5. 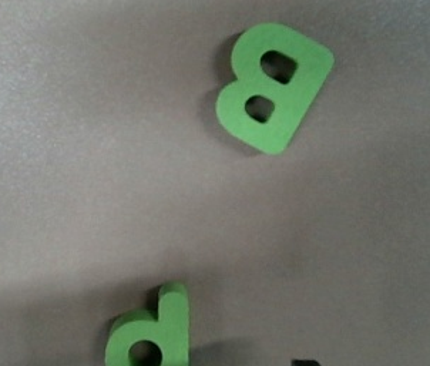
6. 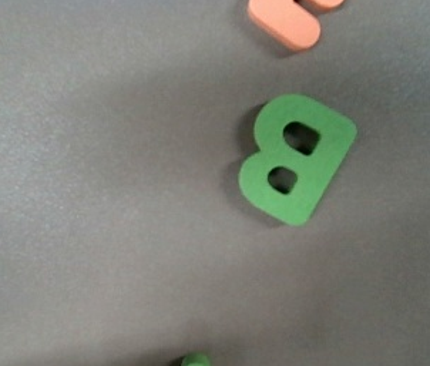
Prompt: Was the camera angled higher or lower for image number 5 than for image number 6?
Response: Lower

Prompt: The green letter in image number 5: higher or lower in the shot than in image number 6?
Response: Higher

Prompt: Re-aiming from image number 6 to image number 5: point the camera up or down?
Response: Down

